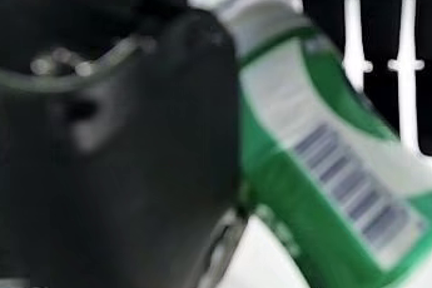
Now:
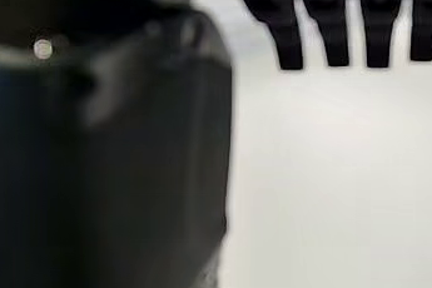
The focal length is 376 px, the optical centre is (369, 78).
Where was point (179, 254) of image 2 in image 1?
on the gripper
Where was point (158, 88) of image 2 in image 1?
on the gripper
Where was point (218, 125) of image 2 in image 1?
on the gripper
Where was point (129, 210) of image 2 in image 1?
on the gripper
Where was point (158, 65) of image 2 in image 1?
on the gripper
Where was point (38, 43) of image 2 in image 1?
on the gripper
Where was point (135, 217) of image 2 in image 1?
on the gripper
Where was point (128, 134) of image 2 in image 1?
on the gripper
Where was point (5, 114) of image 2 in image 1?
on the gripper
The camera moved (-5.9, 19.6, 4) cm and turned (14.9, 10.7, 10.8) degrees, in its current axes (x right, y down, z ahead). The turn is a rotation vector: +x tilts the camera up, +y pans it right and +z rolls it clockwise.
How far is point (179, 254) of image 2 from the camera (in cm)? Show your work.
Match in image 1: it moves with the camera, so can't triangulate
Depth by eye: about 7.6 cm
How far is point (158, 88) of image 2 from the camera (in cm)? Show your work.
Match in image 1: it moves with the camera, so can't triangulate
Depth by eye: about 6.3 cm
